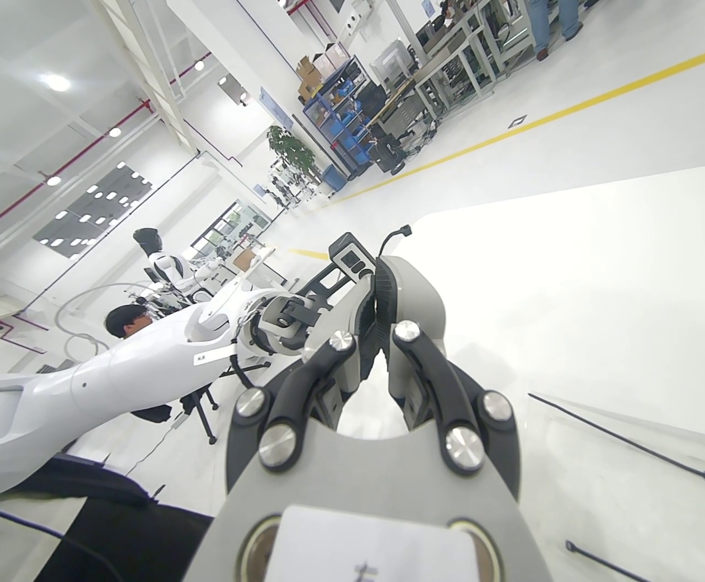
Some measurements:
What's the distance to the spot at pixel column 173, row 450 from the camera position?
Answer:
97.0 inches
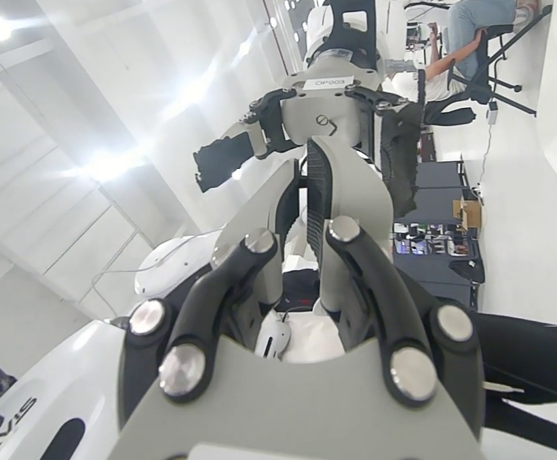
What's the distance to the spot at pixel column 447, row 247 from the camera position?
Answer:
168.8 inches
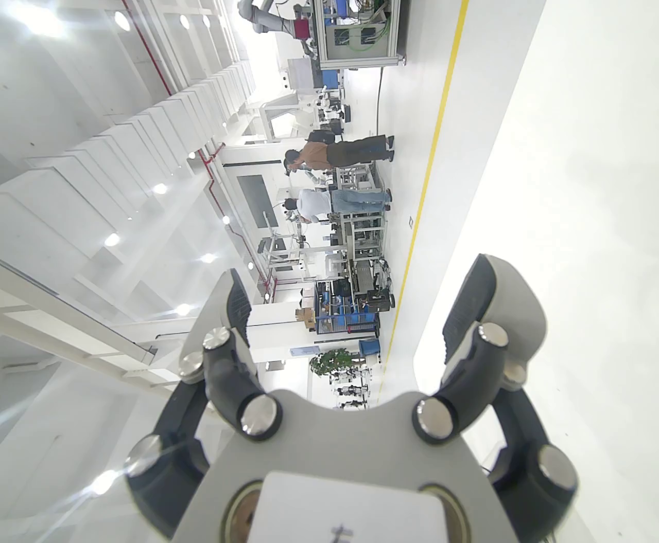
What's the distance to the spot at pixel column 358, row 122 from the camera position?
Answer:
182.4 inches
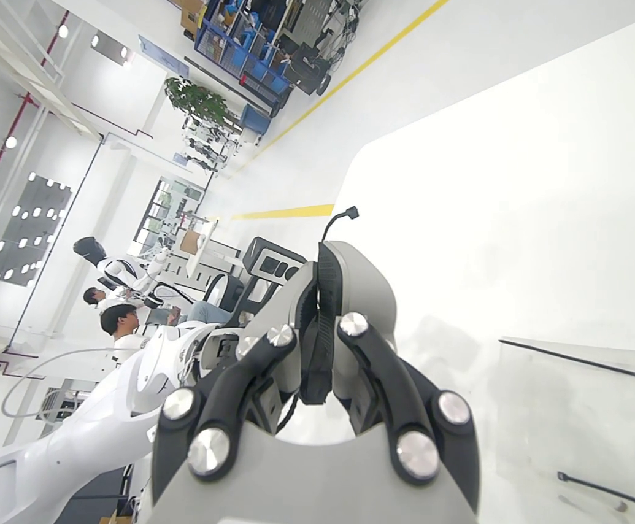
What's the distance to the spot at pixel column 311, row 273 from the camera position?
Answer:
4.8 inches
